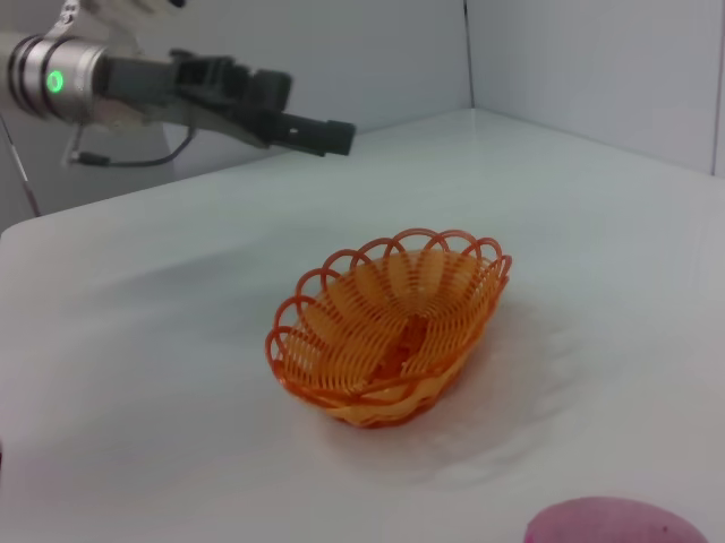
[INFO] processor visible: No
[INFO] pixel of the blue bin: Not found
[INFO] nearer the camera, the surface at (228,145) or the orange openwork basket located at (390,329): The orange openwork basket located at (390,329)
